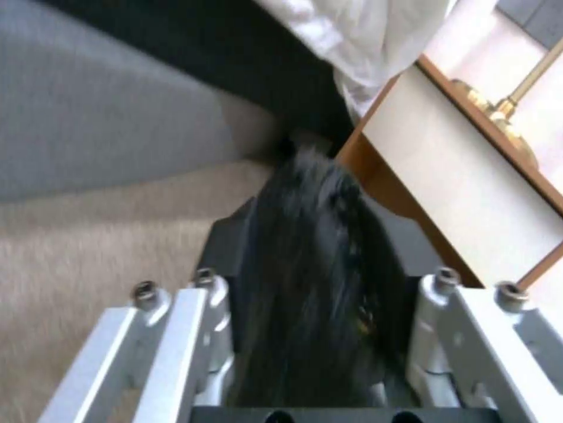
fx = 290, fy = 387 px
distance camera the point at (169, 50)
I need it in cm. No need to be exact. 37 centimetres
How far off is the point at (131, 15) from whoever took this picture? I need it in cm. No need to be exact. 31 centimetres
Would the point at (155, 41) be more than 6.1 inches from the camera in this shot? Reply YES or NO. YES
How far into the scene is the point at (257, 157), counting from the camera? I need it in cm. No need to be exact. 90 centimetres
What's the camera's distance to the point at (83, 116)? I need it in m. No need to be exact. 0.34 metres
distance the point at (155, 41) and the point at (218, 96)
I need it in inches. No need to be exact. 6 inches
